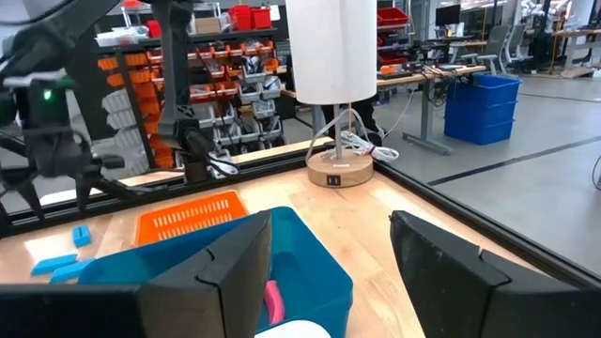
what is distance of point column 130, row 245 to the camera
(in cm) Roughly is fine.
49 centimetres
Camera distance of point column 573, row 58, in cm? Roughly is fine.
492 centimetres
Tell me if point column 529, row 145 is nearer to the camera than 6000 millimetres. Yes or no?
yes
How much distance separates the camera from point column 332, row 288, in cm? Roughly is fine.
32 centimetres
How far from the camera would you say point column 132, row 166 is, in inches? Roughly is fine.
103 inches
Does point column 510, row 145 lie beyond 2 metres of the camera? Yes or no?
yes
